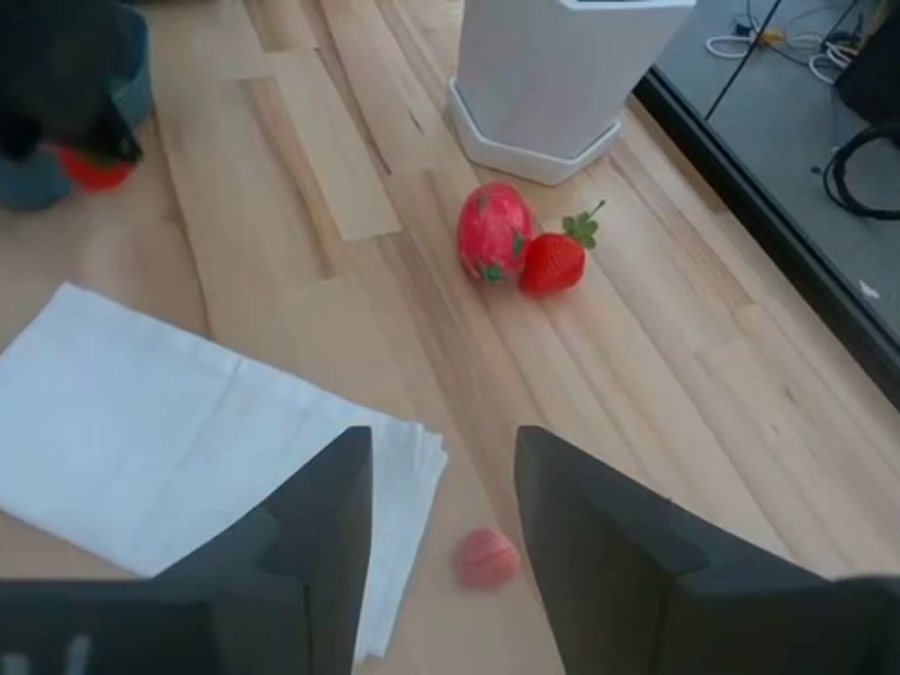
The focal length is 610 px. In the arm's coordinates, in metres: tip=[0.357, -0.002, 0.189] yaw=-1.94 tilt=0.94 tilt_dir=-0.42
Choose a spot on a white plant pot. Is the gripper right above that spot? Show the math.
White plant pot: at (555, 55)
Where the gripper would land: (385, 620)
Error right in the picture ≈ 0.089 m
Error up in the picture ≈ 0.293 m
Picture right, in the arm's axes = (cos(yaw), sin(yaw)) = (cos(-1.94), sin(-1.94)) = (-0.361, -0.933)
Picture up, in the arm's axes = (-sin(yaw), cos(yaw)) = (0.933, -0.361)
Move = error right * picture right + error up * picture up = 0.089 * (-0.361, -0.933) + 0.293 * (0.933, -0.361) = (0.241, -0.189) m
Target = tip + move = (0.357, -0.002) + (0.241, -0.189) = (0.598, -0.191) m
Length of the move = sqrt(0.241^2 + (-0.189)^2) = 0.306 m
Lined up (within 0.02 m)? 0.306 >= 0.02, so no
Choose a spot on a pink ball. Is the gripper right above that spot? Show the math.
Pink ball: at (488, 559)
Where the gripper would land: (385, 620)
Error right in the picture ≈ 0.046 m
Error up in the picture ≈ 0.025 m
Picture right, in the arm's axes = (cos(yaw), sin(yaw)) = (cos(-1.94), sin(-1.94)) = (-0.361, -0.933)
Picture up, in the arm's axes = (-sin(yaw), cos(yaw)) = (0.933, -0.361)
Move = error right * picture right + error up * picture up = 0.046 * (-0.361, -0.933) + 0.025 * (0.933, -0.361) = (0.007, -0.052) m
Target = tip + move = (0.357, -0.002) + (0.007, -0.052) = (0.364, -0.054) m
Length of the move = sqrt(0.007^2 + (-0.052)^2) = 0.052 m
Lined up (within 0.02 m)? 0.052 >= 0.02, so no
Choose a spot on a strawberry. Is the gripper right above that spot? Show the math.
Strawberry: at (555, 263)
Where the gripper would land: (385, 620)
Error right in the picture ≈ 0.099 m
Error up in the picture ≈ 0.199 m
Picture right, in the arm's axes = (cos(yaw), sin(yaw)) = (cos(-1.94), sin(-1.94)) = (-0.361, -0.933)
Picture up, in the arm's axes = (-sin(yaw), cos(yaw)) = (0.933, -0.361)
Move = error right * picture right + error up * picture up = 0.099 * (-0.361, -0.933) + 0.199 * (0.933, -0.361) = (0.150, -0.164) m
Target = tip + move = (0.357, -0.002) + (0.150, -0.164) = (0.507, -0.166) m
Length of the move = sqrt(0.150^2 + (-0.164)^2) = 0.222 m
Lined up (within 0.02 m)? 0.222 >= 0.02, so no
